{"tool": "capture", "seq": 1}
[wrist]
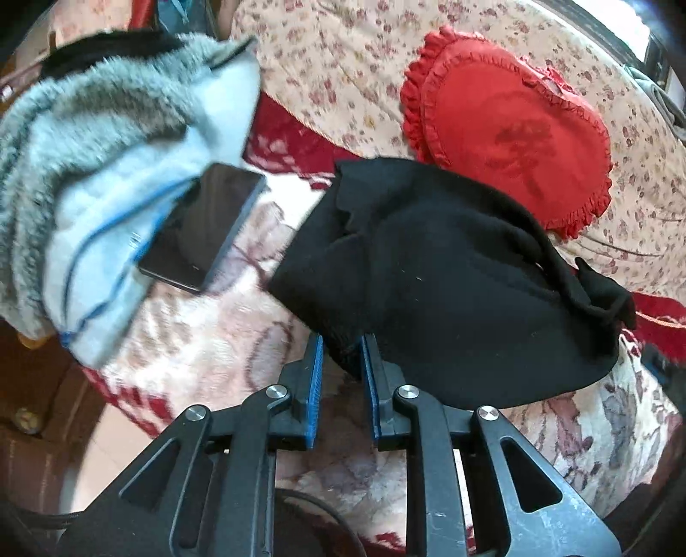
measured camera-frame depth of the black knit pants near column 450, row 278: 7.6 inches
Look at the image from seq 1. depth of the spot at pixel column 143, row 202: 7.5 inches
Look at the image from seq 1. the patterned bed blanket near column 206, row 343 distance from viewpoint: 6.7 inches
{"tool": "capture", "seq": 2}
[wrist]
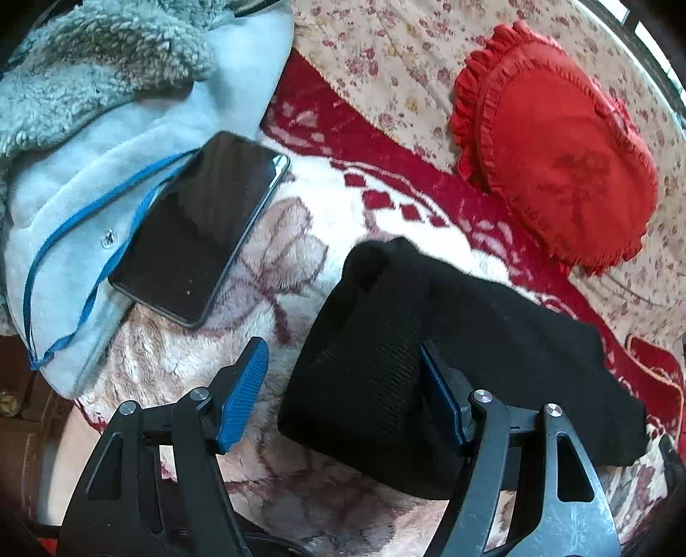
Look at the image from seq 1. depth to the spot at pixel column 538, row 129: 10.4 inches
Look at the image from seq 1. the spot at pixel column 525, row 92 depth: 9.5 inches
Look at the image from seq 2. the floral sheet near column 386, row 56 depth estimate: 12.5 inches
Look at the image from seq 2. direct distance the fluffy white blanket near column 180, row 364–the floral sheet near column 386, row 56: 19.5 inches
